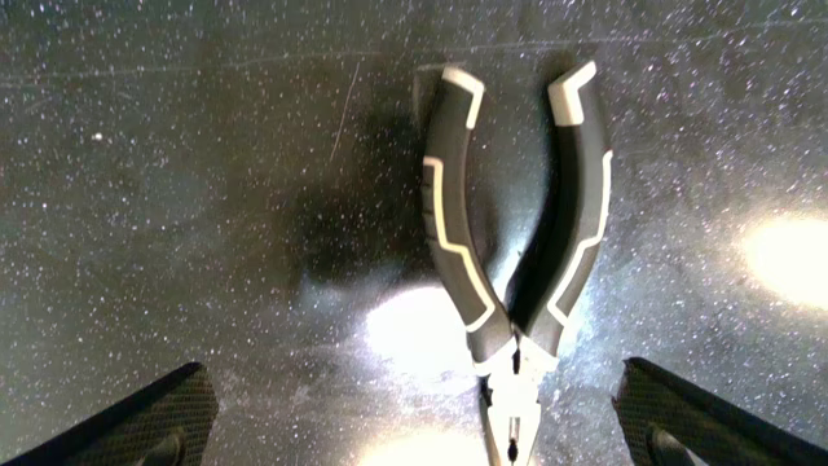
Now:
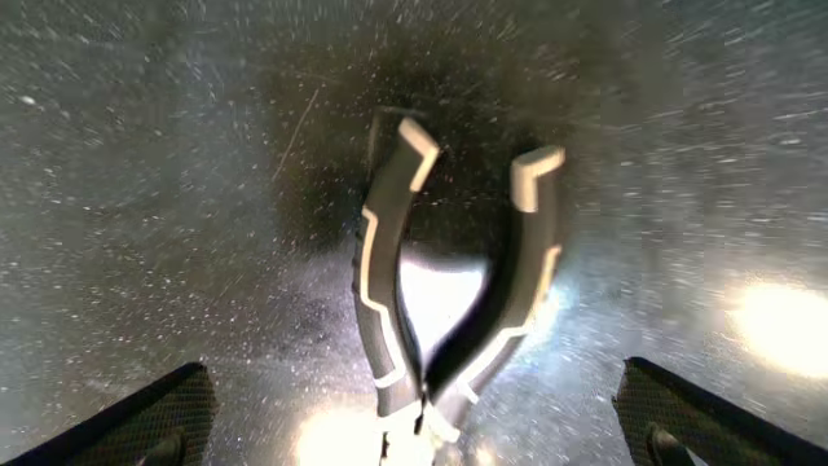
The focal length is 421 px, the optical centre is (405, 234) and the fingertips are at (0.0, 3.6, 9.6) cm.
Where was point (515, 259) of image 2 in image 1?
[574, 172]
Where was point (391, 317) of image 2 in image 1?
[472, 257]
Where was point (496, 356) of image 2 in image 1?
[577, 270]
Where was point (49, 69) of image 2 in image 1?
[113, 102]
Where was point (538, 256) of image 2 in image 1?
[596, 163]
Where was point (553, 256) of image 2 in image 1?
[608, 162]
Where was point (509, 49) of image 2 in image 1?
out of view
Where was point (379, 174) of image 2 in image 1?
[434, 121]
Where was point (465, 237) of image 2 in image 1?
[518, 172]
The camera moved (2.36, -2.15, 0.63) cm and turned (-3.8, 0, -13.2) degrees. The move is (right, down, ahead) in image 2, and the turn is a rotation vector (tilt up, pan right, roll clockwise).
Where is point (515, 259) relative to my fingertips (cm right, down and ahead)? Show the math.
Same point in image 1: (574, 172)
Lens distortion: small
Without the rotation = (574, 172) rotated by (3.8, 0, 13.2) degrees = (589, 184)
Shift in y = 184 − 259 = -75 px
Pixels from centre = 184 − 234 = -50 px
Depth = (focal length × move down − pixels from centre × move ahead) / shift = (421 × (-2.15) − (-50) × 0.63) / (-75) = (-905.15 − (-31.5)) / (-75) = -873.65 / (-75) = 11.6 cm
Right of the camera = (x − centre x) × depth / focal length = (515 − 405) × 11.6 / 421 = 3.0 cm
Down from the camera = (y − centre y) × depth / focal length = (259 − 234) × 11.6 / 421 = 0.7 cm
Offset = (right, down, depth) − fingertips = (3.0, 0.7, 11.6) − (0.0, 3.6, 9.6) = (3.0, -2.9, 2.0) cm
Would closing now pinch that exact spot? no
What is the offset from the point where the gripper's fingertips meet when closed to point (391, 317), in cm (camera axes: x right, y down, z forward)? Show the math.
Same point in image 1: (472, 257)
Lens distortion: small
Without the rotation = (472, 257) rotated by (3.8, 0, 13.2) degrees = (468, 244)
Shift in x = 468 − 391 = 77 px
Pixels from centre = 468 − 405 = 63 px
Depth = (focal length × move right − pixels from centre × move ahead) / shift = (421 × 2.36 − 63 × 0.63) / 77 = (993.56 − 39.69) / 77 = 953.87 / 77 = 12.4 cm
Right of the camera = (x − centre x) × depth / focal length = (391 − 405) × 12.4 / 421 = -0.4 cm
Down from the camera = (y − centre y) × depth / focal length = (317 − 234) × 12.4 / 421 = 2.4 cm
Offset = (right, down, depth) − fingertips = (-0.4, 2.4, 12.4) − (0.0, 3.6, 9.6) = (-0.4, -1.2, 2.8) cm
Would closing now pinch that exact spot? no
